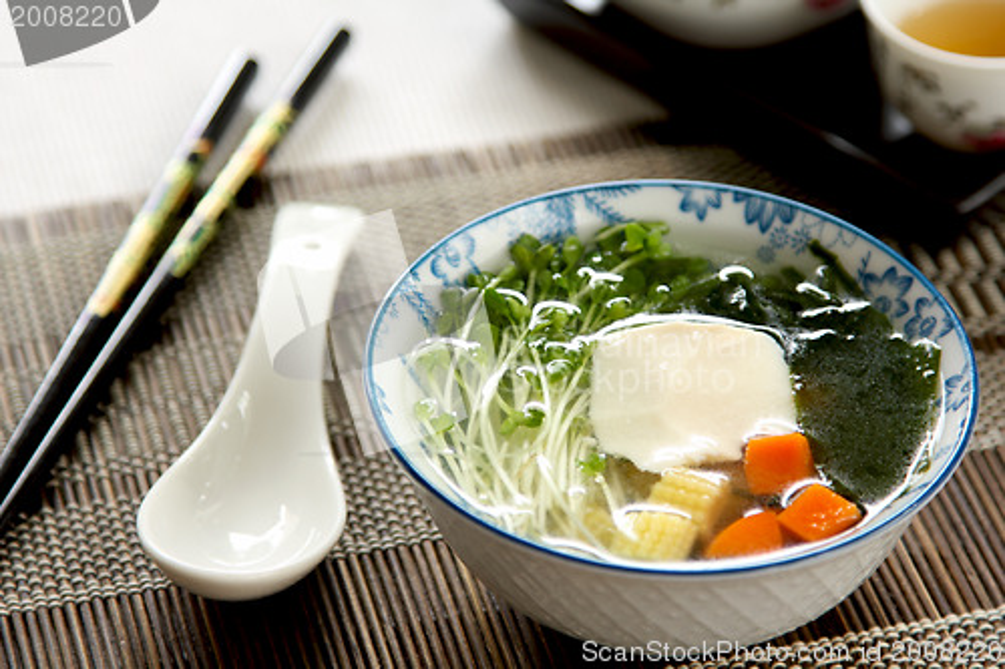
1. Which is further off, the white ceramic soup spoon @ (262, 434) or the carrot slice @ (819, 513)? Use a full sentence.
Between the white ceramic soup spoon @ (262, 434) and the carrot slice @ (819, 513), the more distant from the lens is the white ceramic soup spoon.
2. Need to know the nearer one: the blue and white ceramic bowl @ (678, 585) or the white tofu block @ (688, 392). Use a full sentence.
From the camera's viewpoint, the closer of the blue and white ceramic bowl @ (678, 585) and the white tofu block @ (688, 392) is the blue and white ceramic bowl.
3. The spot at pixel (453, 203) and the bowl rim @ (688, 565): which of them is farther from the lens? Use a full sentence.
Comparing the bowl rim @ (688, 565) and the spot at pixel (453, 203), the more distant object is the spot at pixel (453, 203).
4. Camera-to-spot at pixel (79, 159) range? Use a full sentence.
From the lens, the spot at pixel (79, 159) is about 60.7 cm away.
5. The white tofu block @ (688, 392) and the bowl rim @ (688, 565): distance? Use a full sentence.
The direct distance between the white tofu block @ (688, 392) and the bowl rim @ (688, 565) works out to 6.3 cm.
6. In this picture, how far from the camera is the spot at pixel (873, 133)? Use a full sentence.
The spot at pixel (873, 133) appears at a camera distance of 56.0 cm.
